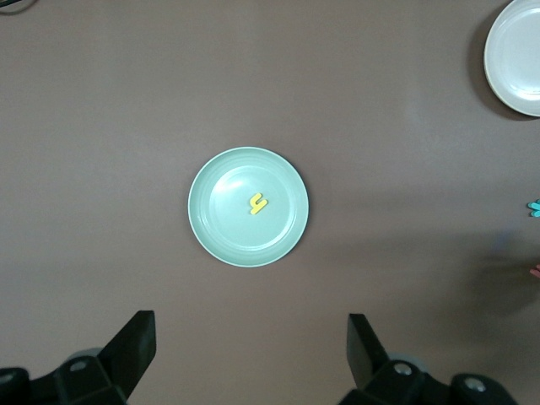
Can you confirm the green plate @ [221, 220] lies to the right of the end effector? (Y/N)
N
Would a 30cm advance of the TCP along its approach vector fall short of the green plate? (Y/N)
Y
